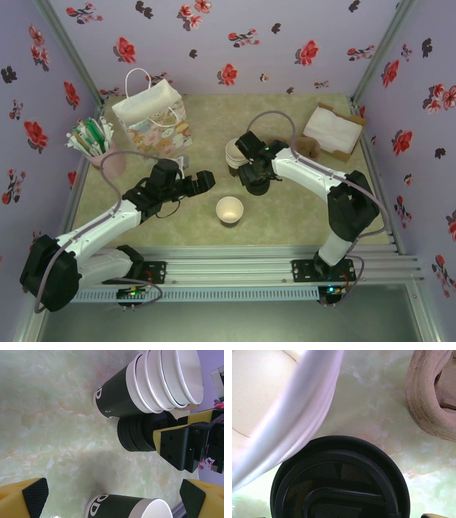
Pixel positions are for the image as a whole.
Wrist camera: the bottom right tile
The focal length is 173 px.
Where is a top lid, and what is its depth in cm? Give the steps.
Pixel: (340, 500)
Edge pixels: (270, 499), (409, 499)
Span in the image = 409 − 270 = 139 px
Physical span ≈ 9.7 cm
Distance = focal length × physical span ÷ span in the image = 173 × 9.7 ÷ 139 = 12.1 cm
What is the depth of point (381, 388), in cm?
17.8
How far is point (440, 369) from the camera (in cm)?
11.8
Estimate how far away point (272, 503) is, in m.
0.12
